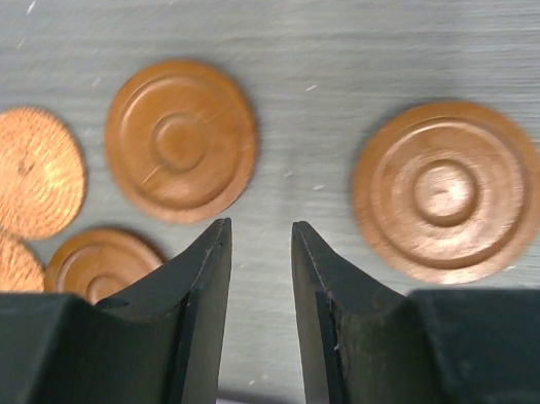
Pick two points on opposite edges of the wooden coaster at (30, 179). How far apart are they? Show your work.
Real span: about 9.9 cm
Edge pixels: (14, 109), (44, 237)
Apparent span = sqrt((44 - 14)^2 + (237 - 109)^2) = 131 px
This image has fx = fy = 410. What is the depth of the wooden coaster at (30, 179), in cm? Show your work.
Depth = focal length * real span / apparent span = 410 * 9.9 / 131 = 31.0 cm
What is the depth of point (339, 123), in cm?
25.6
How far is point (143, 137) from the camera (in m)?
0.276
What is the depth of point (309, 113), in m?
0.260
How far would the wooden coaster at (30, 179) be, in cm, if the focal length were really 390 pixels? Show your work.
Depth = focal length * real span / apparent span = 390 * 9.9 / 131 = 29.5 cm
